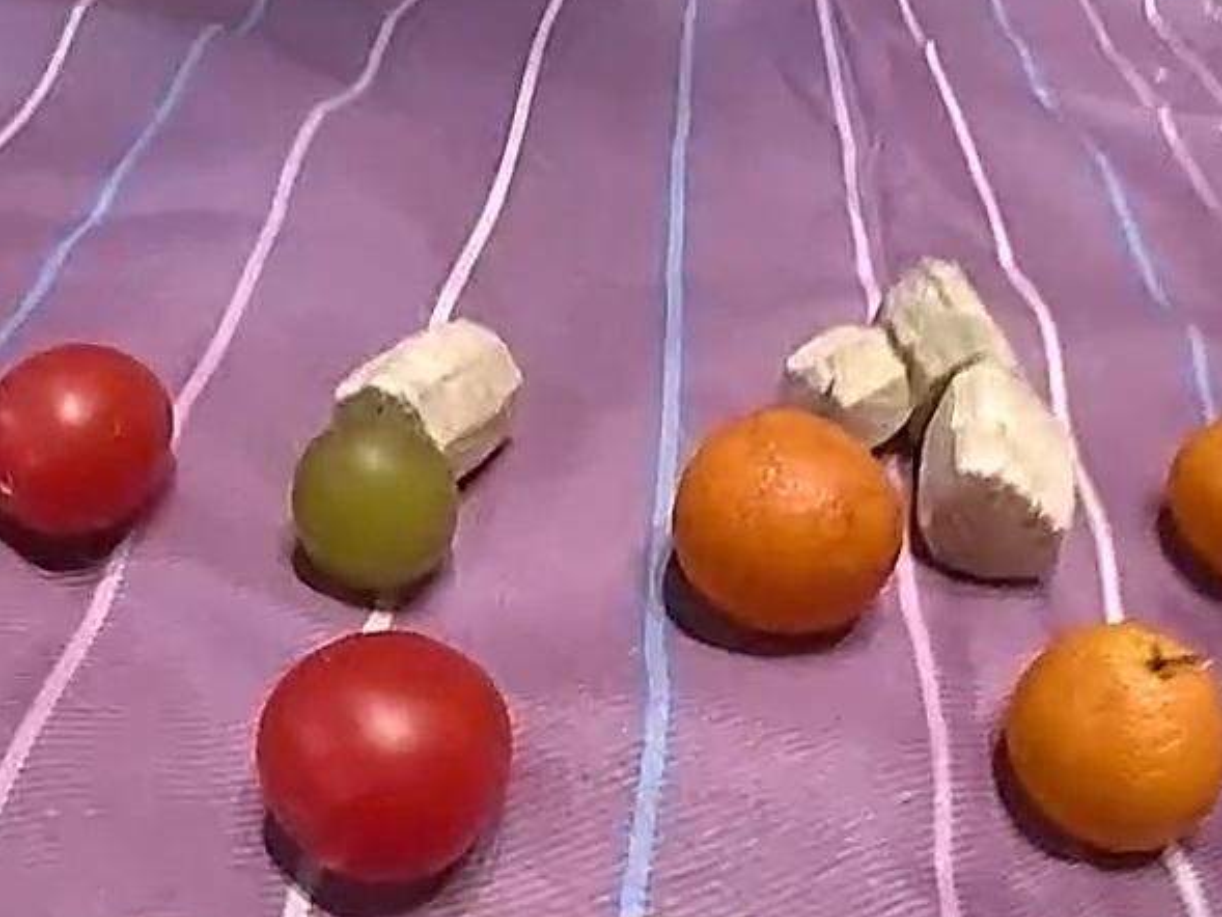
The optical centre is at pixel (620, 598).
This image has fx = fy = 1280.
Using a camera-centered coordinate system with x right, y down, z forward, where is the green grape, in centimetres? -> (-3.6, -1.5, 18.4)
